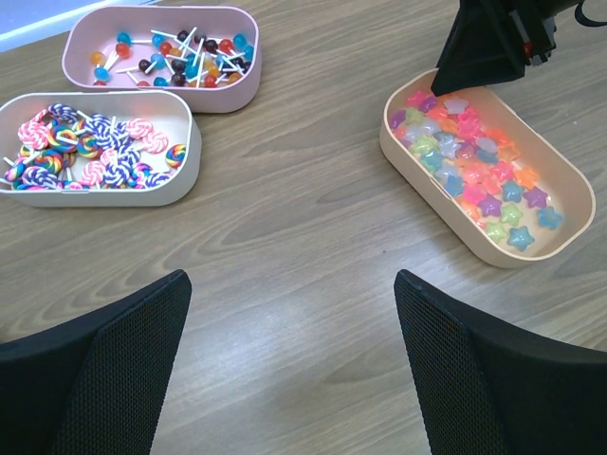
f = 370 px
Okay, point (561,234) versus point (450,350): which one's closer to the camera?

point (450,350)

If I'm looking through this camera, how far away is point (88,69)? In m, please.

0.388

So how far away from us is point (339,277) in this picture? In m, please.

0.327

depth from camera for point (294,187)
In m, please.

0.355

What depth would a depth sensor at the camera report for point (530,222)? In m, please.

0.336

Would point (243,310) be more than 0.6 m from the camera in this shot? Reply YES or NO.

NO

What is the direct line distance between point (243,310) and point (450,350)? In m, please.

0.247

